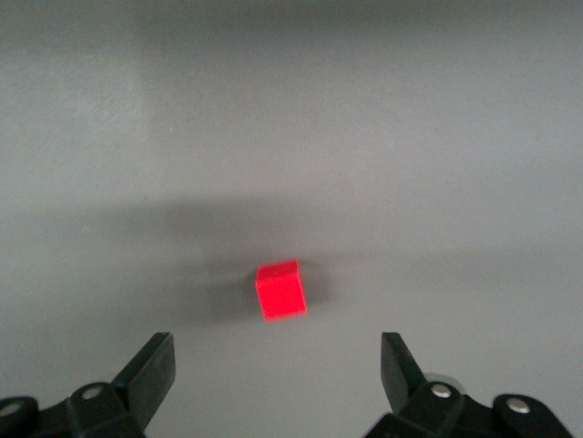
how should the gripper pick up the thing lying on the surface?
Center the open fingers around it, line them up with two opposite side faces, then close gently.
Give the depth of the red cube near (281, 291) relative to the camera.
27.3 cm
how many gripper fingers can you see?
Two gripper fingers are visible.
Judge whether the point at (317, 271) lies more than 10 cm away from the camera.
yes
how far is it the point at (261, 69) to the point at (311, 279)
17.7 cm
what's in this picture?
A small bright red cube sits on a plain grey surface, with two black gripper fingers at the bottom corners.
Roughly how far is the point at (535, 349) from the red cube near (281, 291) in the actual scene?
25.5 cm
